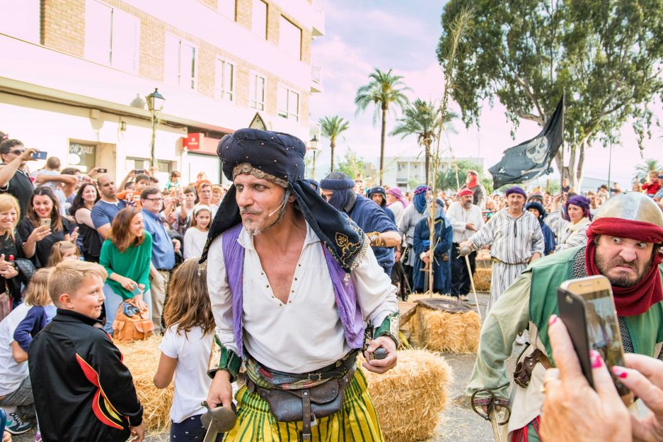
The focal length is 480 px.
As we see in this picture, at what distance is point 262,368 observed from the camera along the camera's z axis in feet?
7.74

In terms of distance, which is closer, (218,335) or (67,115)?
(218,335)

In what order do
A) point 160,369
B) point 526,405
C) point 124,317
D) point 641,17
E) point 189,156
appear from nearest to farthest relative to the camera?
point 526,405 < point 160,369 < point 124,317 < point 189,156 < point 641,17

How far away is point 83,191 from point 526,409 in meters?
5.72

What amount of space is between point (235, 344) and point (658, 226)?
210 centimetres

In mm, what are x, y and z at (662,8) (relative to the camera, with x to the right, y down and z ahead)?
(16505, -10598, 23507)

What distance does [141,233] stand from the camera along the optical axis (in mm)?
5309

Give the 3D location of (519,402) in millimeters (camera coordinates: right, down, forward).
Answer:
(962, 927, 2438)

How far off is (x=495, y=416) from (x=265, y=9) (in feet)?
76.3

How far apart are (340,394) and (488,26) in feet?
93.0

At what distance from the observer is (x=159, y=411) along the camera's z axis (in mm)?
4109

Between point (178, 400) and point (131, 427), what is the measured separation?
0.28 meters

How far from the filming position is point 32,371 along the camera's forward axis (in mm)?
2656

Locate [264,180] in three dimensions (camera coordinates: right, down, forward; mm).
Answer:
(-313, -192, 2270)

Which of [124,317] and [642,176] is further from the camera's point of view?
[642,176]

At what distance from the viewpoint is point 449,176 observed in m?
63.8

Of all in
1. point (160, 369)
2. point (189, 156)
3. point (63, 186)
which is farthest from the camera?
point (189, 156)

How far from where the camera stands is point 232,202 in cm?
244

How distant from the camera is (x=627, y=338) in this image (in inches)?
88.8

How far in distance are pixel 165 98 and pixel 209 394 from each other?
16.1 metres

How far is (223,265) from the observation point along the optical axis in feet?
7.83

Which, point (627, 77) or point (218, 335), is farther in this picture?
point (627, 77)

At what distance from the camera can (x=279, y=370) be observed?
7.55 feet
